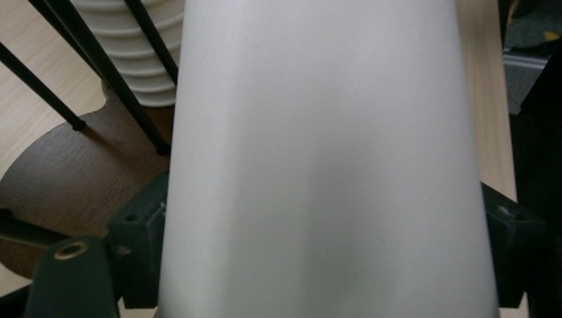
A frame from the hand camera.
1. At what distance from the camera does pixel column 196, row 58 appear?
Around 61 mm.
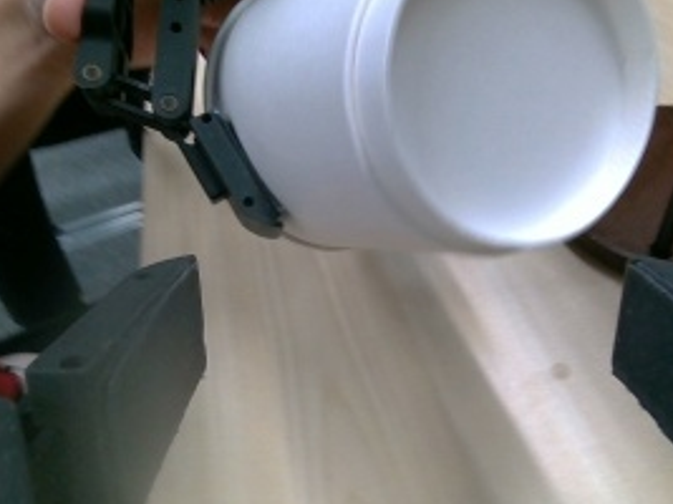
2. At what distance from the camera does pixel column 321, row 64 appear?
Around 109 mm.
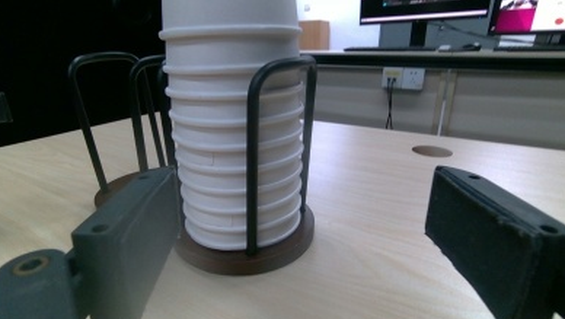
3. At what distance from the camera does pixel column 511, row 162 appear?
Around 380 mm.
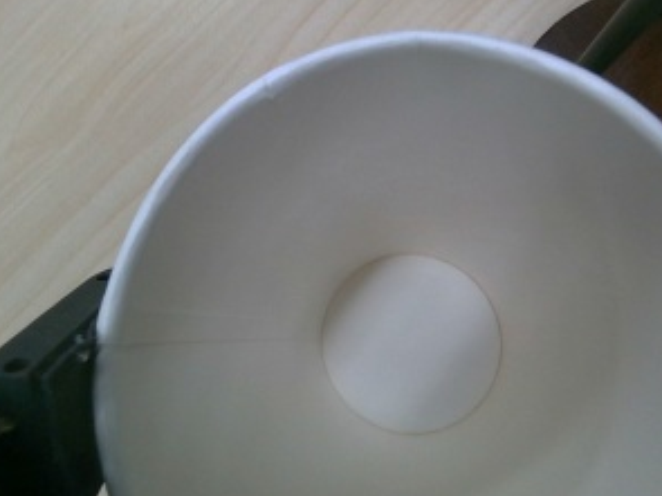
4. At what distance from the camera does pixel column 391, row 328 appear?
Around 158 mm.
